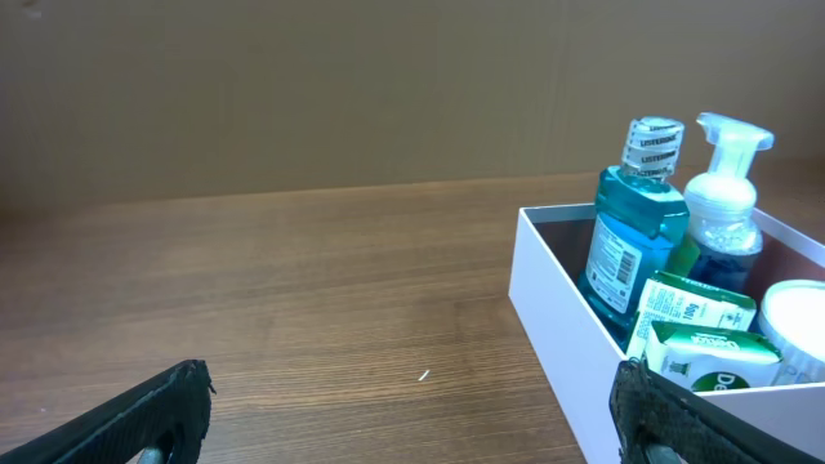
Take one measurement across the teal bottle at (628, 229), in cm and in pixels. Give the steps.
True span ~ 5.9 cm
Endpoints: (595, 223), (681, 241)
Span in pixels = sqrt((681 - 595)**2 + (241 - 223)**2) = 88 px
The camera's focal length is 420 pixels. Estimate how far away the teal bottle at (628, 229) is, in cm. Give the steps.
Depth = focal length * true span / span in pixels = 420 * 5.9 / 88 = 28.2 cm
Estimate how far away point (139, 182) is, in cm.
58.1
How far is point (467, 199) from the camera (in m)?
0.572
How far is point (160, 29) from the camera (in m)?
0.490
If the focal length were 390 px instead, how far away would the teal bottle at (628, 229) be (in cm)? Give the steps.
Depth = focal length * true span / span in pixels = 390 * 5.9 / 88 = 26.1 cm
